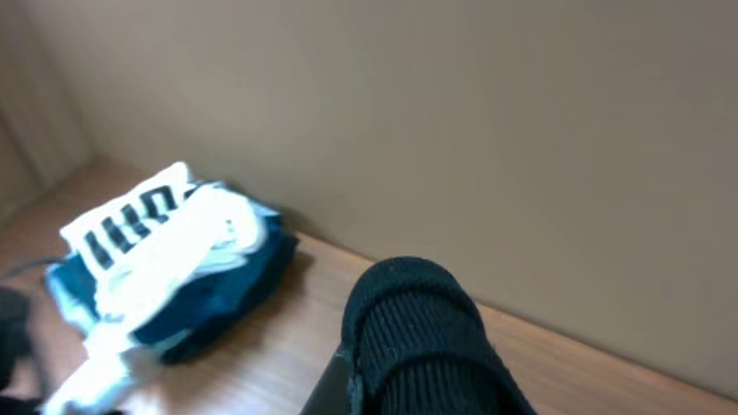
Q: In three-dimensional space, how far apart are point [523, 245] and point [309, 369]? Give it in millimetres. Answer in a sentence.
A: Measured in 3D, the distance from point [523, 245] to point [309, 369] is 311 mm.
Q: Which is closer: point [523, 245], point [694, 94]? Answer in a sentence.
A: Between point [523, 245] and point [694, 94], the lens is nearest to point [694, 94].
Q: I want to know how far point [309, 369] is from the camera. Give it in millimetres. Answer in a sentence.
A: From where the picture was taken, point [309, 369] is about 690 mm away.
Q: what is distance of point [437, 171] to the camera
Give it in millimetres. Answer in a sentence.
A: In camera coordinates, point [437, 171] has a depth of 602 mm.
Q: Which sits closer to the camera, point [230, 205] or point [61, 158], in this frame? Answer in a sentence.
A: Between point [230, 205] and point [61, 158], the one more in the foreground is point [230, 205].
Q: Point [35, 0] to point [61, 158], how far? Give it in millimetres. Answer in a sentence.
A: The straight-line distance between point [35, 0] and point [61, 158] is 331 mm.
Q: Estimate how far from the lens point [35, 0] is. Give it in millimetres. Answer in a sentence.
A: The estimated depth of point [35, 0] from the camera is 802 mm.
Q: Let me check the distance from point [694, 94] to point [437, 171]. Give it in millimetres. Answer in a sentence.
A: The distance from point [694, 94] to point [437, 171] is 276 mm.
